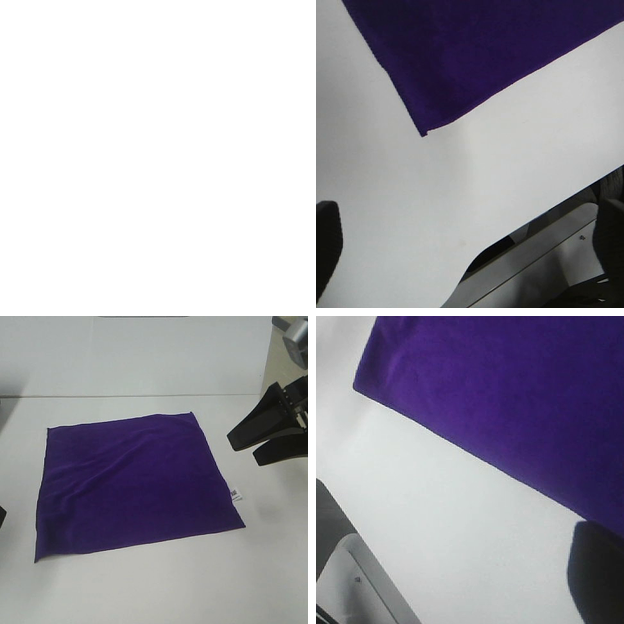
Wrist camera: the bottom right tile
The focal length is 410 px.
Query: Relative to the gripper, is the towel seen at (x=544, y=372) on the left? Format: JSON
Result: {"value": false}
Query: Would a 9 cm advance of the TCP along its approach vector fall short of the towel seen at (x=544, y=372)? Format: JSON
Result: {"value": true}
